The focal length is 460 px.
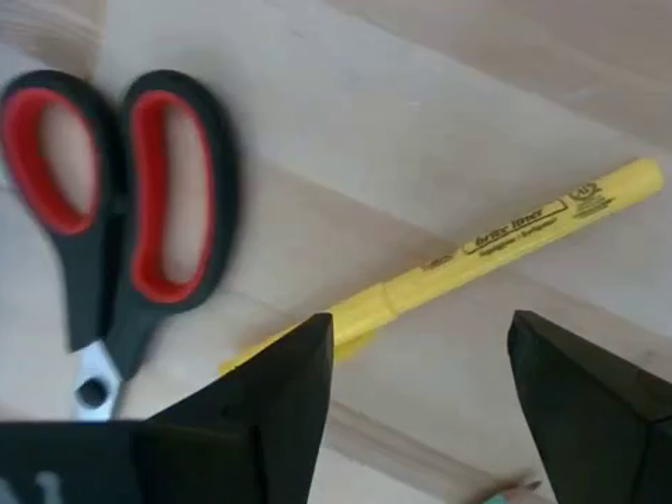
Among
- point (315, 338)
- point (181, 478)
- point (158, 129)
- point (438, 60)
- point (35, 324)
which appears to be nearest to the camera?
point (181, 478)

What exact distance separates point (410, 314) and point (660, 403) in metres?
0.08

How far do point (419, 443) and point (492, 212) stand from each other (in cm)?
8.0

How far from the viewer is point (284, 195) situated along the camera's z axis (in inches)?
5.21

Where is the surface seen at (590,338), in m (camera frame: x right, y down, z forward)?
(0.072, 0.024, 0.121)

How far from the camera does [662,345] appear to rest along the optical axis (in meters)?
0.12

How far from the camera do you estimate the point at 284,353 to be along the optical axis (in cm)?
8.2

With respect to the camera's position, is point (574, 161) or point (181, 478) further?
point (574, 161)

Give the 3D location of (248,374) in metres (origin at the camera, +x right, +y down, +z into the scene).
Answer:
(-0.014, 0.019, 0.073)

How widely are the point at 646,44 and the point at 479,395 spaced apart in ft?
0.34

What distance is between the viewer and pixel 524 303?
12.3cm

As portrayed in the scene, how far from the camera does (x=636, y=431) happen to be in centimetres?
5.8

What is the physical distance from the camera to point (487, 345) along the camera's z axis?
5.12 inches

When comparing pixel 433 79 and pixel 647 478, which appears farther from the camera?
pixel 433 79

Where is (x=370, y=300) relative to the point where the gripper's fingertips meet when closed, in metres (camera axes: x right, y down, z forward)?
(-0.011, -0.006, 0.020)

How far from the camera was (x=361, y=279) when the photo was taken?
134 mm

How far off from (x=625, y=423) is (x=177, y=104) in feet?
0.40

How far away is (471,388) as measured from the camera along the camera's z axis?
0.446 feet

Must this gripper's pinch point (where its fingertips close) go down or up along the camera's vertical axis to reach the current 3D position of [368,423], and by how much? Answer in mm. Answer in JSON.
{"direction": "down", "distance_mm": 38}

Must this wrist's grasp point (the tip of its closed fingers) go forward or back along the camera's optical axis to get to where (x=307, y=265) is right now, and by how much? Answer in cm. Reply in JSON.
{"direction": "forward", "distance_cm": 3.0}

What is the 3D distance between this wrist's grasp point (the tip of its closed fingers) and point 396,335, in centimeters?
3.0

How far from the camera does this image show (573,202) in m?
0.11

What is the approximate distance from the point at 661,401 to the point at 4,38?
18.2cm

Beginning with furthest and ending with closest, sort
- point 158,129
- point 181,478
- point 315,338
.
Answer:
point 158,129 → point 315,338 → point 181,478

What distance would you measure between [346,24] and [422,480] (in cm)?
14.3

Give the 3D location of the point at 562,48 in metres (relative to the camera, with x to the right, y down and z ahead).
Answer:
(0.053, -0.048, 0.102)

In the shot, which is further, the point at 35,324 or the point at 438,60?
the point at 35,324
